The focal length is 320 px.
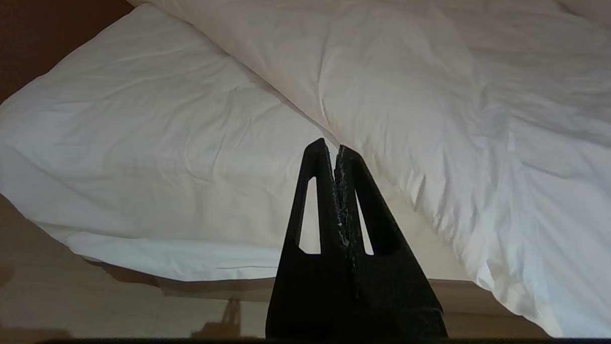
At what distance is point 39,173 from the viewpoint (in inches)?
20.68

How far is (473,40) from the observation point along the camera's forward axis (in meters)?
0.724

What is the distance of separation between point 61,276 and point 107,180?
59.9 cm

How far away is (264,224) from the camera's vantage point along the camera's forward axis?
0.553m

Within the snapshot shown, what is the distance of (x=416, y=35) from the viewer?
595 mm

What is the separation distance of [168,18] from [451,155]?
0.749 m

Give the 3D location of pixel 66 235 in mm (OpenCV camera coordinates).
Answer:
(-454, 121, 617)

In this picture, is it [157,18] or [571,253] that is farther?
[157,18]

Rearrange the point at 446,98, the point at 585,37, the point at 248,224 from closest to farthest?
the point at 446,98
the point at 248,224
the point at 585,37

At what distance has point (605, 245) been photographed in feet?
1.417

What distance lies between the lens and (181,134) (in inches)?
19.63

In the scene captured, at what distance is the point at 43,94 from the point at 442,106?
2.104 ft

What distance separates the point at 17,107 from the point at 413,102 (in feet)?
2.051

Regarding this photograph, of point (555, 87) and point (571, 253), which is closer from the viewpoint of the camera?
point (571, 253)

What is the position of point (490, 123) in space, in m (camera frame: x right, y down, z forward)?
(0.272, -0.072, 0.467)

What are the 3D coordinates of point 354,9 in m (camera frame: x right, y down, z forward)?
(0.099, -0.327, 0.644)

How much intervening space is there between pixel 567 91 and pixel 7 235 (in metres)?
1.493

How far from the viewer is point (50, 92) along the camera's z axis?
1.803 ft

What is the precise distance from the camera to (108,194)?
1.771ft

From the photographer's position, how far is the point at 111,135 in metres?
0.504

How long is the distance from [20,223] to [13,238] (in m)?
0.058

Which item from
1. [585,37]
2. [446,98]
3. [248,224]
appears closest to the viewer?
[446,98]

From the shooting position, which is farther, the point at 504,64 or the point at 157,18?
the point at 157,18
